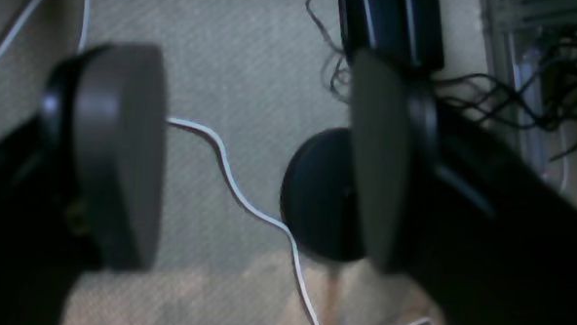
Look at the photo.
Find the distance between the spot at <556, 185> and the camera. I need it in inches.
The camera is separated from the spot at <556, 185> by 42.1 in.
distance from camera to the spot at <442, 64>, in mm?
The distance from the camera to the spot at <442, 64> is 889 mm.
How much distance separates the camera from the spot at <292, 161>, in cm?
The estimated depth of the spot at <292, 161> from the camera is 83.6 cm.
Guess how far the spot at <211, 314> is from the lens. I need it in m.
Relative to the camera, the spot at <211, 314> sits at a depth of 0.798 m.
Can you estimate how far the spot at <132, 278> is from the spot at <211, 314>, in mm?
A straight line from the spot at <211, 314> to the spot at <132, 278> would be 134 mm long.
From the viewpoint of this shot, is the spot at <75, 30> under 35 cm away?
no
